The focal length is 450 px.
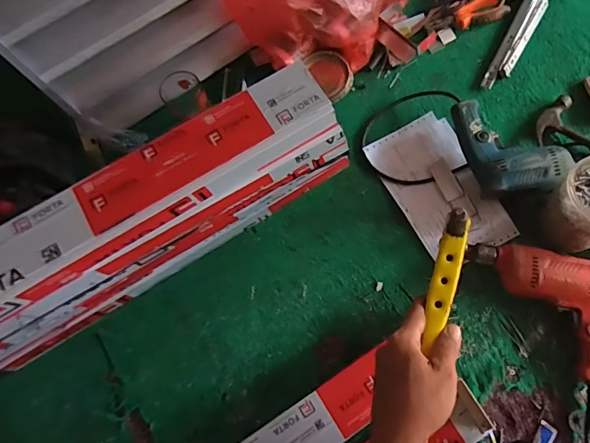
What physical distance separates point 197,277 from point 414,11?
2.013 ft

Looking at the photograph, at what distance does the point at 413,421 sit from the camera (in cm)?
34.8

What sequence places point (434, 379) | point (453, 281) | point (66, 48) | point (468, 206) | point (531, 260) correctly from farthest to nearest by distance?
1. point (66, 48)
2. point (468, 206)
3. point (531, 260)
4. point (453, 281)
5. point (434, 379)

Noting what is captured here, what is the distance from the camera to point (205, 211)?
24.73 inches

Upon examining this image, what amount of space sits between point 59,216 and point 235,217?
0.21 metres

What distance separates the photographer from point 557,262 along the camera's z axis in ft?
1.88

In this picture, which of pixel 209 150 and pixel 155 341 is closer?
pixel 209 150

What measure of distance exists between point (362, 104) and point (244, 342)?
438 mm

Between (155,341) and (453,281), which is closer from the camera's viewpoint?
(453,281)

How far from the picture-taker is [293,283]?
0.70 metres

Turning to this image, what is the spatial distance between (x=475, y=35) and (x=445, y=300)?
575 millimetres

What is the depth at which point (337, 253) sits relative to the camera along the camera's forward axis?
2.312ft

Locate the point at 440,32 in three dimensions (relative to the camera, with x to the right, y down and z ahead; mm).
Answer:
(266, -343, 785)

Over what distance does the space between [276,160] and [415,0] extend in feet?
1.54

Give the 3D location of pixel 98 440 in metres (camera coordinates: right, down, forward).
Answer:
(-0.259, 0.300, 0.677)

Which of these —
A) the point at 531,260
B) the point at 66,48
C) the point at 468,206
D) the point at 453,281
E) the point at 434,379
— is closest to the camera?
the point at 434,379

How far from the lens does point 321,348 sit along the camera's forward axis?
67.2 cm

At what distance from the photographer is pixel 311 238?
0.72 m

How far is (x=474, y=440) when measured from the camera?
0.55m

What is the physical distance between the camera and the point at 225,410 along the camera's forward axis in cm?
66.5

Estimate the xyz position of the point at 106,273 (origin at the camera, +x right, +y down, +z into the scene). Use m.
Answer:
(-0.230, 0.066, 0.630)

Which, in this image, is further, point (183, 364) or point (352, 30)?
point (352, 30)

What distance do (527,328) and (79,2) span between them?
82.2 centimetres
